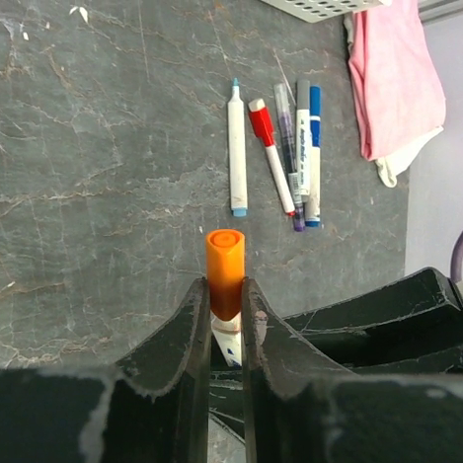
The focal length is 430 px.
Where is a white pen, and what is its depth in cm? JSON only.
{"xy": [236, 104], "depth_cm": 34.2}
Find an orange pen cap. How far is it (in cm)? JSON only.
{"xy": [224, 241], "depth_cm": 13.0}
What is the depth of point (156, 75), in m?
0.290
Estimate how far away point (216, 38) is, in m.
0.337
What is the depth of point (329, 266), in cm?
47.8
